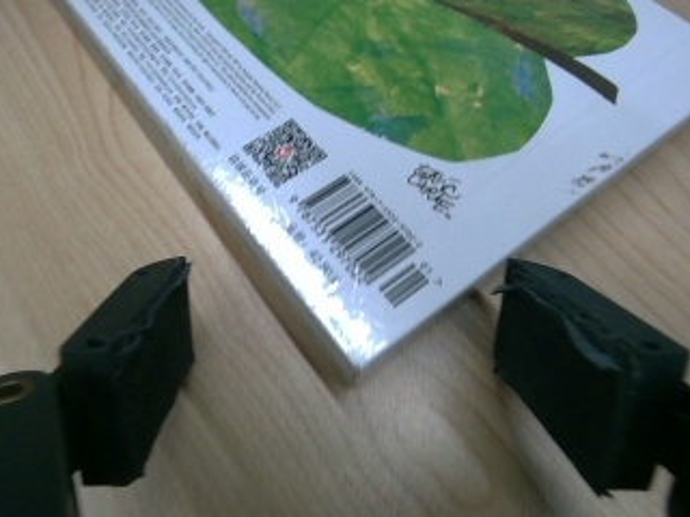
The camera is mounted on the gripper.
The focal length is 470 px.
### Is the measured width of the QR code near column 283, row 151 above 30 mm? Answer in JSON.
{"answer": false}

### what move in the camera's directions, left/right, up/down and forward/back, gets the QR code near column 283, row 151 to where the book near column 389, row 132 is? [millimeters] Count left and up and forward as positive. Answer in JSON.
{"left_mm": -26, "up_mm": 5, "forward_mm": 1}

